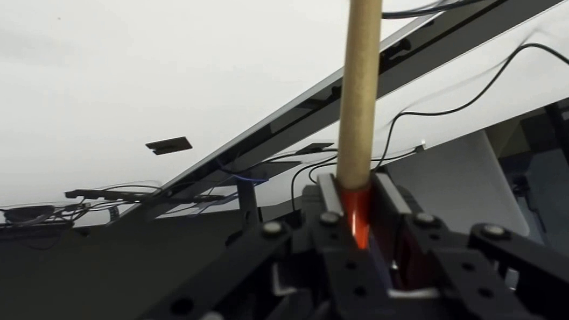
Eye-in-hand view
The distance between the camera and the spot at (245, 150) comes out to 101.0 centimeters.
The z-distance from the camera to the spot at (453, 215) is 161.0 centimeters.
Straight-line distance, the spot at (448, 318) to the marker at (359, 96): 9.4 centimeters.
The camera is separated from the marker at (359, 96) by 16.0 centimeters.
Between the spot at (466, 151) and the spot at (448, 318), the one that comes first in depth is the spot at (448, 318).
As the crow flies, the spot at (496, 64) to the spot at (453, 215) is 101.1 centimeters.
